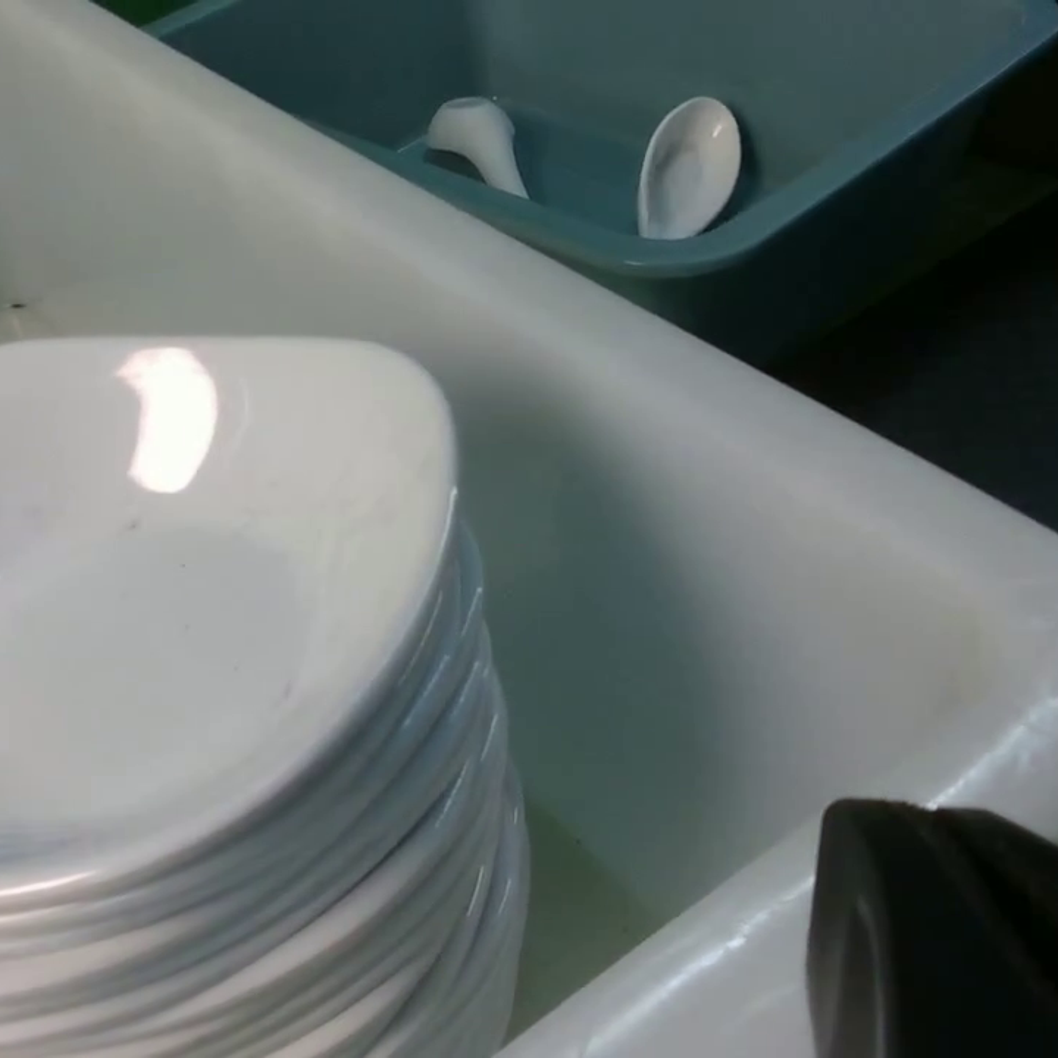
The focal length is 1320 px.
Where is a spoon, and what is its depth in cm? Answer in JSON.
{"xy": [691, 159], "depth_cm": 56.2}
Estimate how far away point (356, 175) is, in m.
0.318
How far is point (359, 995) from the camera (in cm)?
21.2
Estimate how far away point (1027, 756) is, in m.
0.178
